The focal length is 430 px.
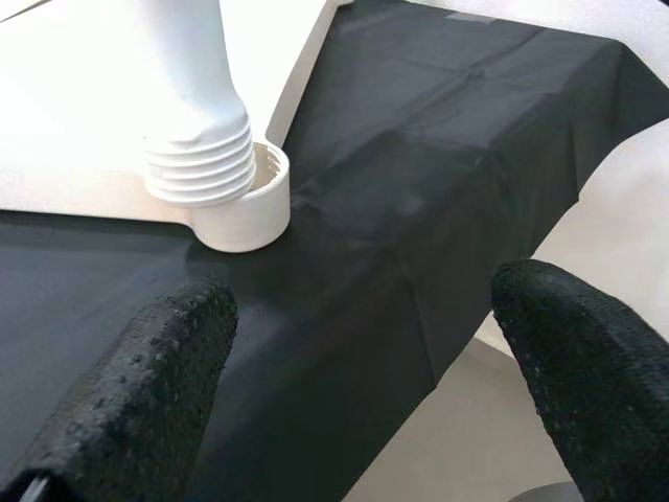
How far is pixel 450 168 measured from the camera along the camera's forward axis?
292 millimetres

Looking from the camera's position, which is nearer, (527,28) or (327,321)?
(327,321)

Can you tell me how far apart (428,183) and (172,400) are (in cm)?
23.9

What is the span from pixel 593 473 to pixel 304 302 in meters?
0.153

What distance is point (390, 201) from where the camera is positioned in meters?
0.267

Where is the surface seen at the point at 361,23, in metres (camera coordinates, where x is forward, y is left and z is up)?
(0.523, -0.028, 0.283)

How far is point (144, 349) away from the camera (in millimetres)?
66

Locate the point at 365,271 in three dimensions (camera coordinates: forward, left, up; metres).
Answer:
(0.226, -0.014, -0.011)

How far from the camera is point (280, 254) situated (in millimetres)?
232

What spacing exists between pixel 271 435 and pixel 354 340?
0.059m

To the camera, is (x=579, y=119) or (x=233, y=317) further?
(x=579, y=119)

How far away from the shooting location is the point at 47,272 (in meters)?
0.221

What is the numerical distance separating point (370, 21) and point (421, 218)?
1.251 feet

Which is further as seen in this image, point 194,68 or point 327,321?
point 327,321

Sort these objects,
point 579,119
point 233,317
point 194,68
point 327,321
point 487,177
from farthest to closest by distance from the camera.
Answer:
point 579,119 > point 487,177 > point 327,321 > point 194,68 > point 233,317

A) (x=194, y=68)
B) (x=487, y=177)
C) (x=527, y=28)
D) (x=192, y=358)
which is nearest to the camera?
(x=192, y=358)

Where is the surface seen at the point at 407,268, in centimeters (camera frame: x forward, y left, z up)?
(23.5, -3.8, -1.0)

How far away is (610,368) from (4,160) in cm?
30.9

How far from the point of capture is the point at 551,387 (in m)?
0.080

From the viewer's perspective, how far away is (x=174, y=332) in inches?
2.81

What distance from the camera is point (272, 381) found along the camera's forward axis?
18.3 centimetres

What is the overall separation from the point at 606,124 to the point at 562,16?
0.168 metres

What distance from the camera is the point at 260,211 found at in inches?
8.78
